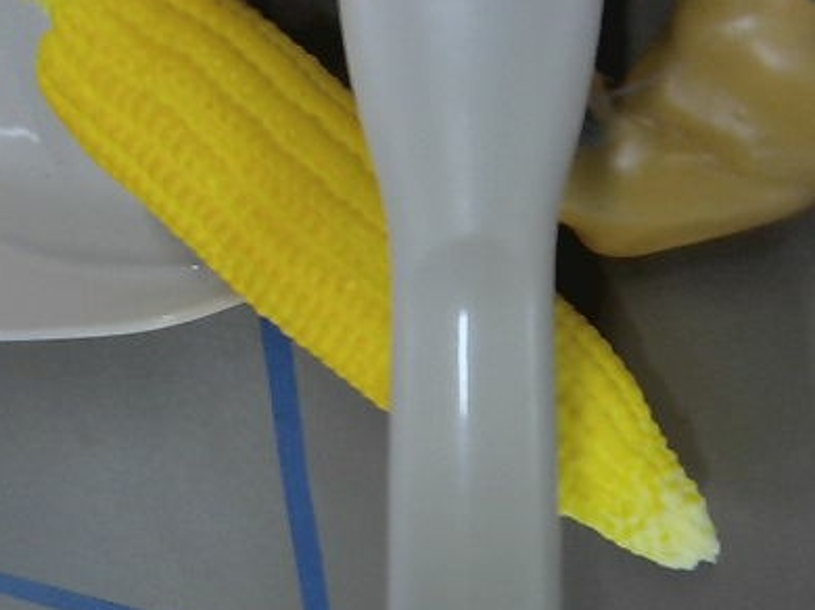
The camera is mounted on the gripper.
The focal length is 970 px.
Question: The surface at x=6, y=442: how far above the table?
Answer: ~0.000 meters

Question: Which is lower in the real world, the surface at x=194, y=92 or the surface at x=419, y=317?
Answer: The surface at x=194, y=92

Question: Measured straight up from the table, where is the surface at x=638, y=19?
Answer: ~0.000 meters

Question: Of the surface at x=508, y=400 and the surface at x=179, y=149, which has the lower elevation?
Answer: The surface at x=179, y=149

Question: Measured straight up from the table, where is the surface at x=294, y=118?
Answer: ~0.040 meters

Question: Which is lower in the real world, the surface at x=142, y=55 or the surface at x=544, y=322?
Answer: The surface at x=142, y=55

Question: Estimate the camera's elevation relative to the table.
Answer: ~0.202 meters

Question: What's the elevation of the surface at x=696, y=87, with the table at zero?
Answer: ~0.036 meters

